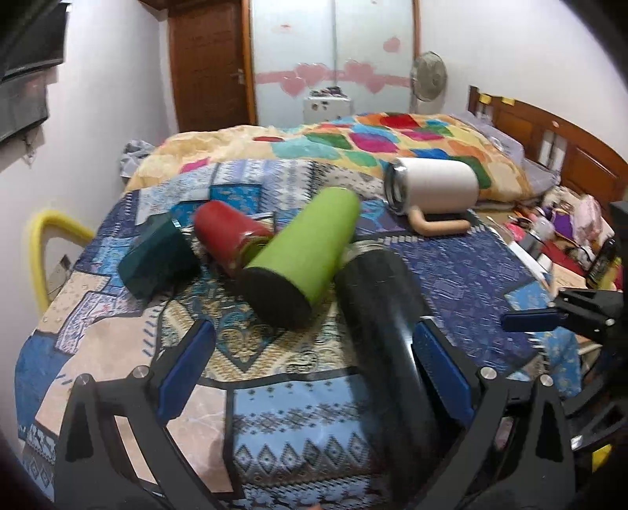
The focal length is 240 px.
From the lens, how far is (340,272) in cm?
18.3

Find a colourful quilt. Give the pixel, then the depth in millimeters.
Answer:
(353, 145), 698 millimeters

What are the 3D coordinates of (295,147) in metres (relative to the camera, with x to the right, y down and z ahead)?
(-0.049, -0.274, 0.587)

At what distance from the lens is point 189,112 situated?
2071 millimetres

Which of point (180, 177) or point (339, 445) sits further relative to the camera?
point (180, 177)

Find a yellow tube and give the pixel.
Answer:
(39,251)

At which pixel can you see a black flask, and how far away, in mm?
(387,330), 128 mm

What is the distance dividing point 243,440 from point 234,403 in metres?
0.030

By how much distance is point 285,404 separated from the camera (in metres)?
0.138

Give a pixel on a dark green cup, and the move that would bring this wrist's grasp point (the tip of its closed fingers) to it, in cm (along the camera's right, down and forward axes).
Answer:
(157, 259), offset (-15.6, -2.8, 7.2)

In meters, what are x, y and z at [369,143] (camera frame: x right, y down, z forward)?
(0.183, -0.362, 0.727)

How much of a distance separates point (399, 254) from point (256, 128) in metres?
0.958

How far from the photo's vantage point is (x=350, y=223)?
0.249 meters

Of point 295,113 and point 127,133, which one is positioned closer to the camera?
point 127,133

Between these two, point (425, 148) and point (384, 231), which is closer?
point (384, 231)

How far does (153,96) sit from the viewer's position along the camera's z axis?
5.211 feet

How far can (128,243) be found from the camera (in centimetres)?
46.6

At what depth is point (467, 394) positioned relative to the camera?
0.057 metres

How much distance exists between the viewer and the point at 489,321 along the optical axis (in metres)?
0.181

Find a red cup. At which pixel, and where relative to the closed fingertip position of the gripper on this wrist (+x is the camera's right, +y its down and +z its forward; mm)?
[230, 235], offset (-79, -51, 85)

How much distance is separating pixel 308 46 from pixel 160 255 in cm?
211.6

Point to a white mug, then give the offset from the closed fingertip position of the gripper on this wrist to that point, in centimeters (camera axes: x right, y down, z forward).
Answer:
(432,188), offset (15.6, -11.9, 15.5)

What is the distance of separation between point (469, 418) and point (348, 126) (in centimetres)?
95.3
